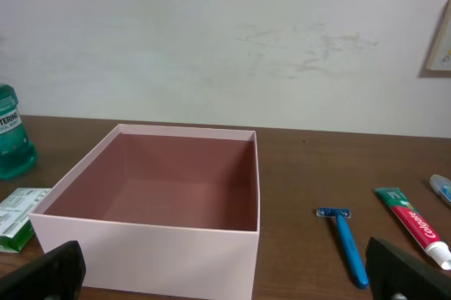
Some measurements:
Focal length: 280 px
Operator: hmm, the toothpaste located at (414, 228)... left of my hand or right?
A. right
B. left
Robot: A
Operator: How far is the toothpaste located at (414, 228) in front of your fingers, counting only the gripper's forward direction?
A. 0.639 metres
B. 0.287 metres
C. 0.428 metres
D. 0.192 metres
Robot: D
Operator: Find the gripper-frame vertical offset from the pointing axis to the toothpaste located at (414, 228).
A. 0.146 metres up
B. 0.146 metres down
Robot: B
